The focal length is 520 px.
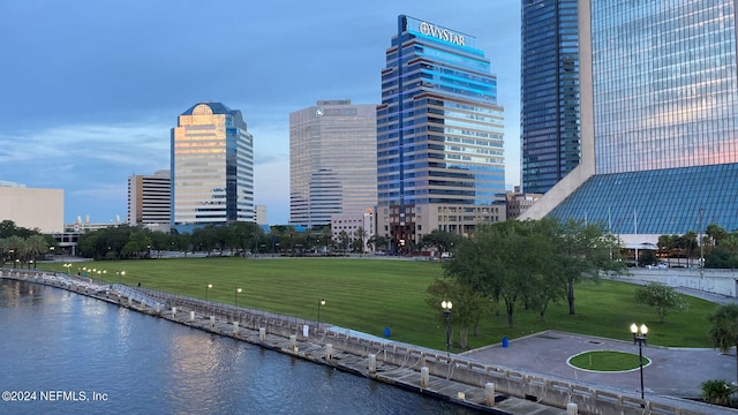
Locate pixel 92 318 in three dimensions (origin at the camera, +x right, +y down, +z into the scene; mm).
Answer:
(-35713, 14390, 67000)

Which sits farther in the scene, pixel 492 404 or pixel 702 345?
pixel 702 345

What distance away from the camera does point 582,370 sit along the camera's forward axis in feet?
123

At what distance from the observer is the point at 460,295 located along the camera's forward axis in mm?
45500

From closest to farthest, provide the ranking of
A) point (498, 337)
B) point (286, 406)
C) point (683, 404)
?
1. point (683, 404)
2. point (286, 406)
3. point (498, 337)

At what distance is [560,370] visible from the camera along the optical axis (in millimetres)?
37750

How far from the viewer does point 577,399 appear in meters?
30.3

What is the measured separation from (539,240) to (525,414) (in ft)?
91.2

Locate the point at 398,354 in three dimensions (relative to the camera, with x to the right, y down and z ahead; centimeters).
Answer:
(238, 1190, 4194)

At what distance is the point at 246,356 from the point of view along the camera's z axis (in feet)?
156

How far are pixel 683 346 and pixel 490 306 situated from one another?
16.4m

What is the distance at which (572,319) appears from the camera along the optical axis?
189 ft

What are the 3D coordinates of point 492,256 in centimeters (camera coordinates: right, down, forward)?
(1274, 504, 5325)

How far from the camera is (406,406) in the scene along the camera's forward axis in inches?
1345

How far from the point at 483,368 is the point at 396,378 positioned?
21.2 feet

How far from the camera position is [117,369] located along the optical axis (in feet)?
143

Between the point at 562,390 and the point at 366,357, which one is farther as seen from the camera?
the point at 366,357

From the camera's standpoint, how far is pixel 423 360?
130ft

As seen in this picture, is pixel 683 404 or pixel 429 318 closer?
pixel 683 404

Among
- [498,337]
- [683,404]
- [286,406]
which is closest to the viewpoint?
[683,404]

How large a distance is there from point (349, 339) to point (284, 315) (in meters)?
16.9

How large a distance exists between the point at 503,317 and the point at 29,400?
45.3m

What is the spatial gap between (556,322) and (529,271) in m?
7.86
